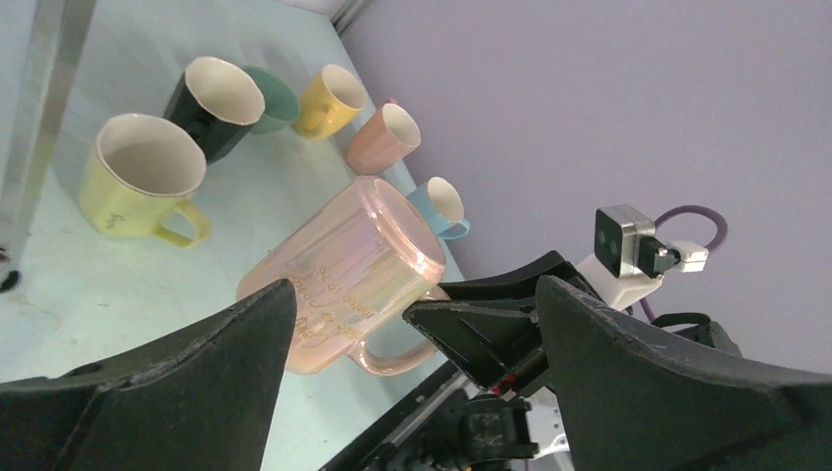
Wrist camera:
What width must the gripper clear to close on the pale pink mug at (389, 136)?
A. 15.0 cm
B. 3.8 cm
C. 1.9 cm
D. 7.6 cm
D
How far does the camera sit from the light blue cup at (435, 198)?
A. 35.1 cm
B. 67.5 cm
C. 129.6 cm
B
Estimate the true distance between the light blue cup at (435, 198) and the pale pink mug at (389, 136).
A. 12.1 cm
B. 7.2 cm
A
What's the biggest dimension of the pale pink mug at (389, 136)?
A. 21.7 cm
B. 12.7 cm
C. 7.4 cm
B
